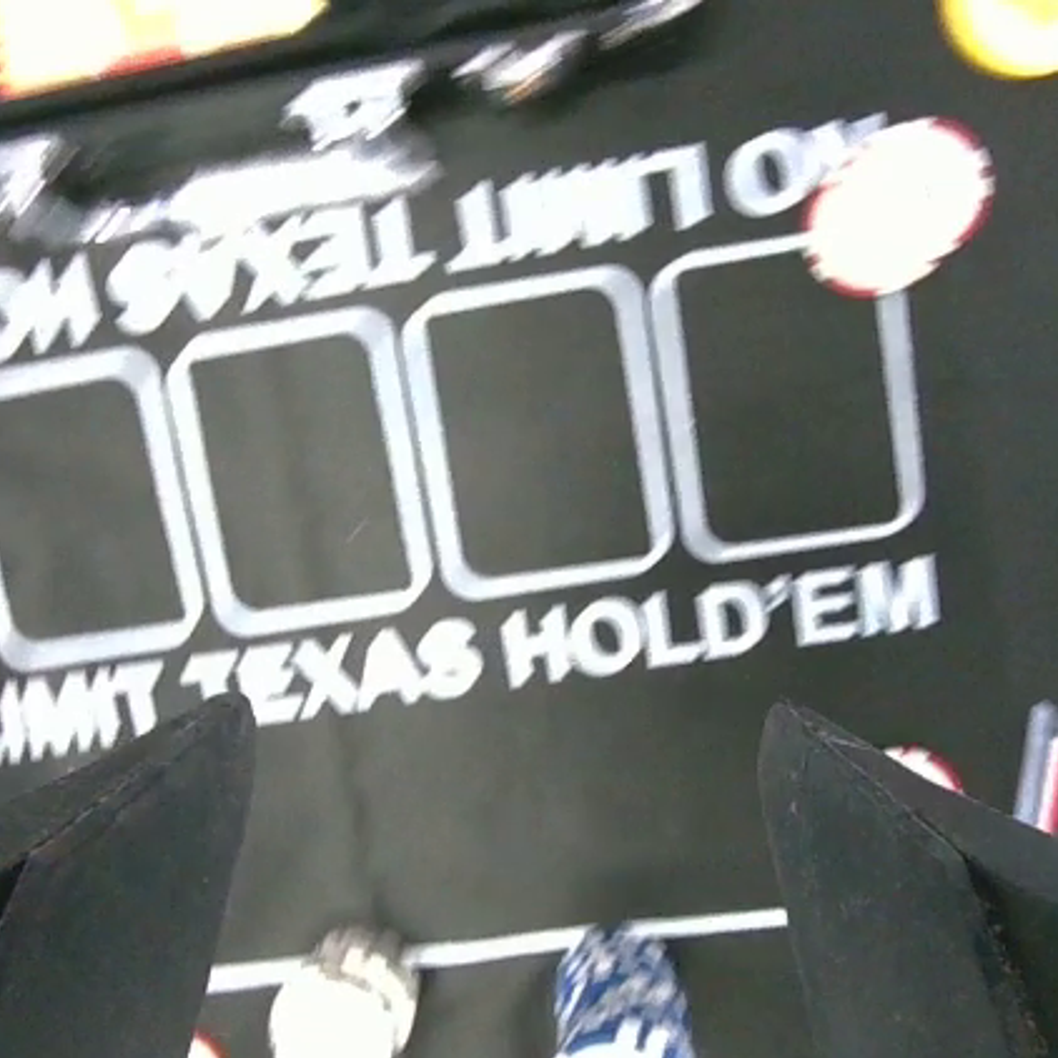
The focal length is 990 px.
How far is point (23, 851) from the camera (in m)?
0.085
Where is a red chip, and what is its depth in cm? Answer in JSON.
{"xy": [908, 199], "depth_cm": 28.8}
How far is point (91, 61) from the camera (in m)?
0.266
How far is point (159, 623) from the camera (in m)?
0.332
